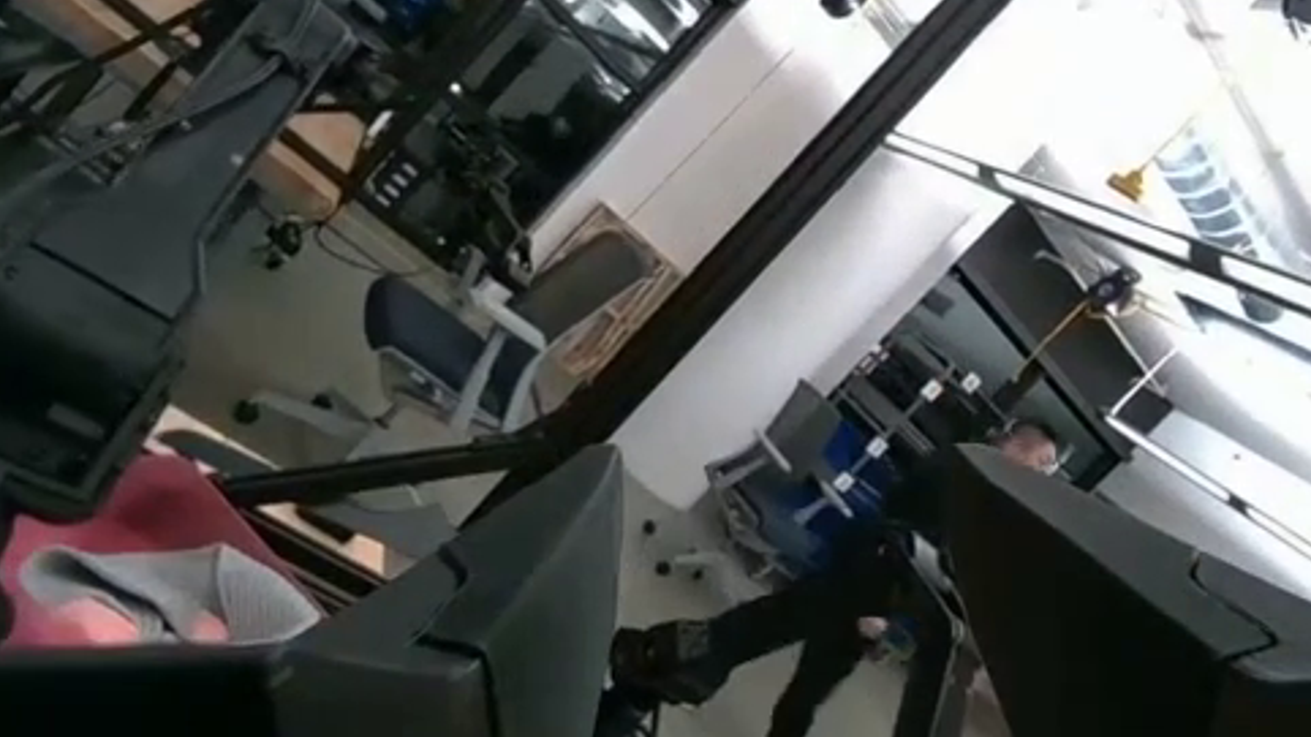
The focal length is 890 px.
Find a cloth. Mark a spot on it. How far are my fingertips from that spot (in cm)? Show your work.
Where the fingertips would meet: pixel (794, 486), depth ≈ 11.0 cm
Cloth: pixel (191, 596), depth ≈ 58.8 cm
Ahead = object depth − fingertip depth = 58.8 − 11.0 = 47.8 cm
Right of the fingertips ≈ -36.0 cm
Down from the fingertips ≈ 15.9 cm
Distance = √(ahead² + right² + down²) = √(47.8² + (-36.0)² + 15.9²) = 61.9 cm
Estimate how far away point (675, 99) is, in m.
4.536
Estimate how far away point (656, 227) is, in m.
4.567
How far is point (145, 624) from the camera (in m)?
0.535
